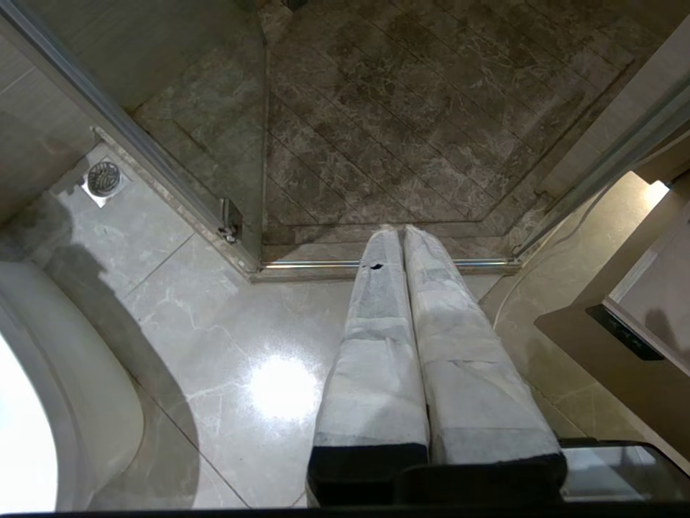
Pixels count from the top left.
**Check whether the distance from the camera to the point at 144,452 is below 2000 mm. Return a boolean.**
true

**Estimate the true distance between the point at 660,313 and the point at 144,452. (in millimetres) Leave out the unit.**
1012

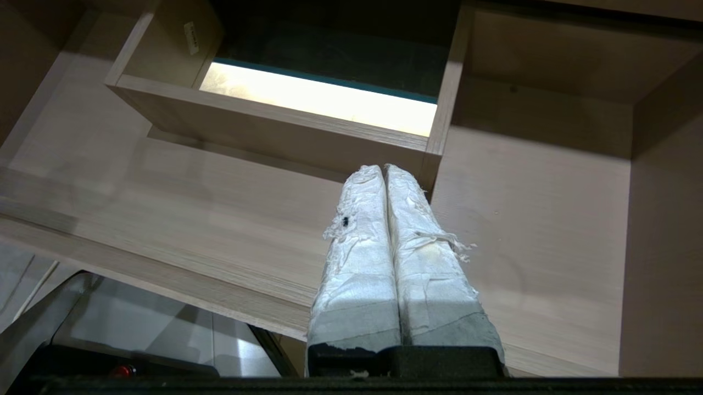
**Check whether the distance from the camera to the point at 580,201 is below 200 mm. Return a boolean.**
false

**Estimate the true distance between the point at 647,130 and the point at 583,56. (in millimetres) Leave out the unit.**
128

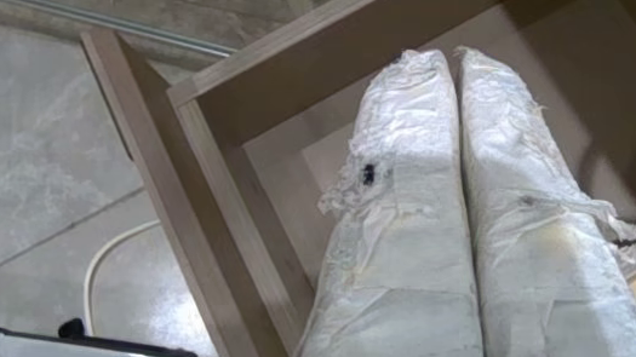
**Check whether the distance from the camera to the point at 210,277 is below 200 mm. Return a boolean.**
false

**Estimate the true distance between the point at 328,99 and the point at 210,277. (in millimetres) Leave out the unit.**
268

